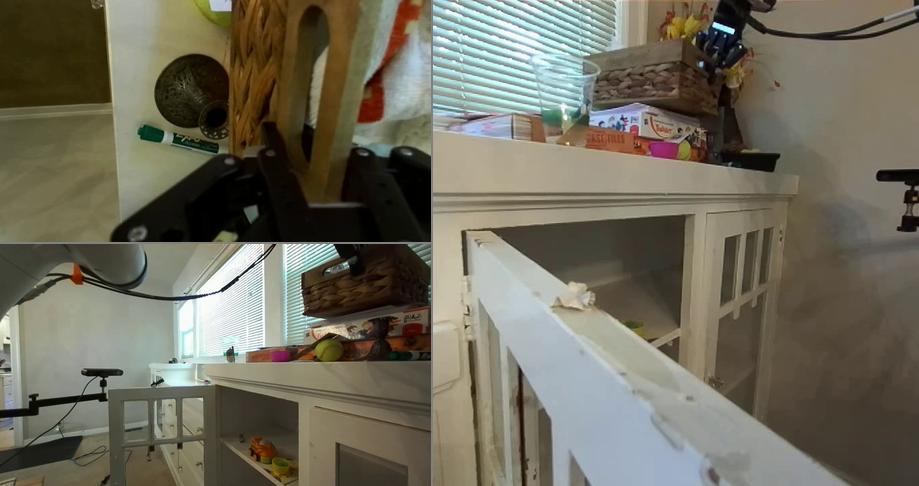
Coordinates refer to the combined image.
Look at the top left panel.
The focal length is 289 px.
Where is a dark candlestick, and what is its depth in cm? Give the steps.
Pixel: (191, 90)
Opposite edges: (190, 128), (192, 53)
Apparent size = sqrt((192 - 190)^2 + (128 - 53)^2) = 75 px
Real size ≈ 9.2 cm
Depth = focal length * real size / apparent size = 289 * 9.2 / 75 = 35.5 cm
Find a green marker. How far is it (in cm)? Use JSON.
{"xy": [179, 140], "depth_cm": 35.0}
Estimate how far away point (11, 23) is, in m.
1.111
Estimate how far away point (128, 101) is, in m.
0.324
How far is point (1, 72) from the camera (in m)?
1.156
